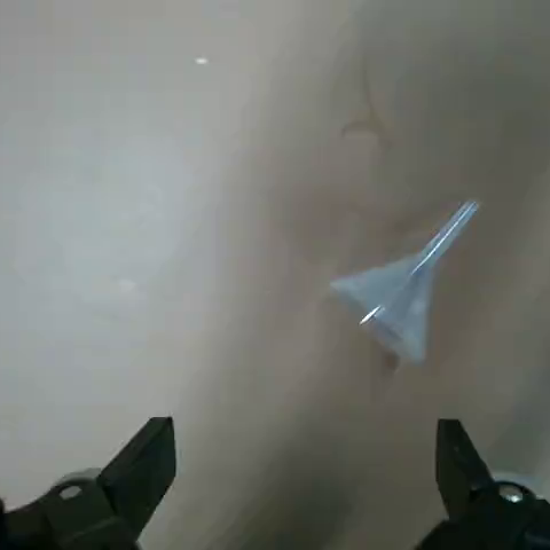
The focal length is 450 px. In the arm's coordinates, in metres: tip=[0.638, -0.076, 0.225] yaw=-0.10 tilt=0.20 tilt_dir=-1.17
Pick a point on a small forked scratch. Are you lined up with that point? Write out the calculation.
Small forked scratch: pixel (371, 123)
Going straight down, the gripper lands at: (300, 261)
Error right in the image ≈ 0.058 m
Error up in the image ≈ 0.109 m
Image right, in the arm's axes = (cos(yaw), sin(yaw)) = (cos(-0.10), sin(-0.10)) = (0.995, -0.100)
Image up, in the arm's axes = (-sin(yaw), cos(yaw)) = (0.100, 0.995)
Move = error right × image right + error up × image up = 0.058 × (0.995, -0.100) + 0.109 × (0.100, 0.995) = (0.069, 0.103) m
Target = tip + move = (0.638, -0.076) + (0.069, 0.103) = (0.707, 0.027) m
Length of the move = √(0.069² + 0.103²) = 0.124 m
Lined up (within 0.02 m)? 0.124 ≥ 0.02, so no
